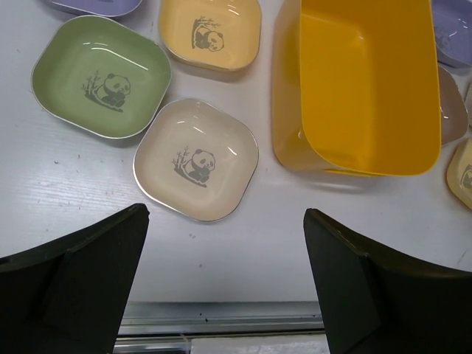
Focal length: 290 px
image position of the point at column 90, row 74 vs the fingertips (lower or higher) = higher
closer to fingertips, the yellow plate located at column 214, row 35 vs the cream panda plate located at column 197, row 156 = the cream panda plate
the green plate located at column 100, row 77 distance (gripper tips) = 0.322 metres
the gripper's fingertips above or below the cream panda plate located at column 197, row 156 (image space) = below
